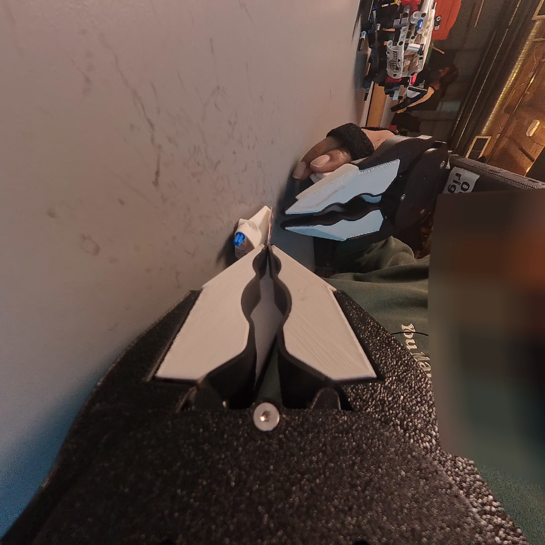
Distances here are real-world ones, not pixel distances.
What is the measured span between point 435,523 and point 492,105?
7.272 metres

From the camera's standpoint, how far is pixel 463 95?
4665 mm

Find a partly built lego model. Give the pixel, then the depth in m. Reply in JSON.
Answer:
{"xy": [404, 44], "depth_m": 0.319}

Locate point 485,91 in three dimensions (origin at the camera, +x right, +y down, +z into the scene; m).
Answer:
(4.241, -3.601, 4.558)

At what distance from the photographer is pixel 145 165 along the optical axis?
8.4cm

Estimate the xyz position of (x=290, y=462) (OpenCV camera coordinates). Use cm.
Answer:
(0.4, 3.8, 4.5)

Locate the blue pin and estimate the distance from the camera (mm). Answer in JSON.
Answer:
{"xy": [238, 239], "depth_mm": 140}

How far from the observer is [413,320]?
1.025 ft

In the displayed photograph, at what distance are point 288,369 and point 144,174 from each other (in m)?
0.086

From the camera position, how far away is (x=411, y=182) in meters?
0.195

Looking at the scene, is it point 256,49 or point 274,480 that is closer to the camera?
point 274,480

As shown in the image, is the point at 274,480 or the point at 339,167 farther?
the point at 339,167

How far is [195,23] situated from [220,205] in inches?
2.80

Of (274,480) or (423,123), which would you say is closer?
(274,480)

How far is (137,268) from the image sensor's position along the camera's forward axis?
0.302 ft

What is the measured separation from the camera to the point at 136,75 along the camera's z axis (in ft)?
0.242

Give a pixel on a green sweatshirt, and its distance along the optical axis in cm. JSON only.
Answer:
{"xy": [383, 295], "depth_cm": 34.5}

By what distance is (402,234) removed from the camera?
1132 millimetres

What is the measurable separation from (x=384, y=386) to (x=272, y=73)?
0.179m

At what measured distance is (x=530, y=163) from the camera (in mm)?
4061
